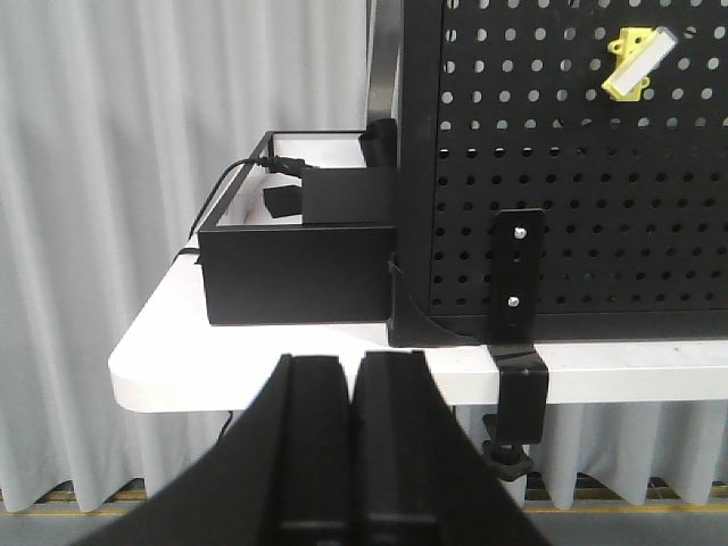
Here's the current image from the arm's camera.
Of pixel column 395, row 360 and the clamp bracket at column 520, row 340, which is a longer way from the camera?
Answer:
The clamp bracket at column 520, row 340.
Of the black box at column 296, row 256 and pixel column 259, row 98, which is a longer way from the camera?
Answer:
Pixel column 259, row 98.
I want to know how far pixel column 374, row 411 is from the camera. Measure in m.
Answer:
0.093 metres.
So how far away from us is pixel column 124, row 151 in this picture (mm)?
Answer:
1053 millimetres.
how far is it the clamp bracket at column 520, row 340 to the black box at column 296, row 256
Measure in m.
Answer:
0.156 metres.
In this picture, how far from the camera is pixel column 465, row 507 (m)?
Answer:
0.070 metres.
